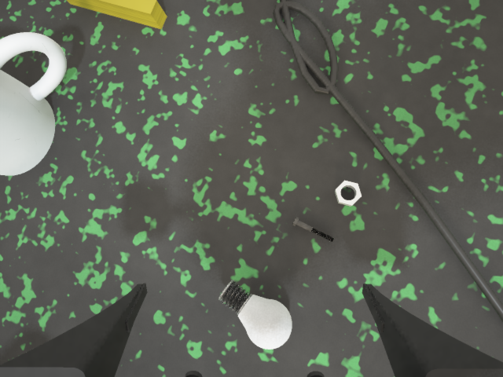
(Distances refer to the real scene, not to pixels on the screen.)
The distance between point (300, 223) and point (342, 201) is 2.7 centimetres.
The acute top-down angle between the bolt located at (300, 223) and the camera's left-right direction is 27°.
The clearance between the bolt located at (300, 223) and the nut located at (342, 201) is 1.9 centimetres.
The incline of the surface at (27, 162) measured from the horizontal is 84°.
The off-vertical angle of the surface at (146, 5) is 90°.
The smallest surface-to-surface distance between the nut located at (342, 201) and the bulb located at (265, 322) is 6.5 centimetres.
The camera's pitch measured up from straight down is 13°.
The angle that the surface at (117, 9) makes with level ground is 90°.
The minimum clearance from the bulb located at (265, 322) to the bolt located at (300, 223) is 4.2 centimetres.
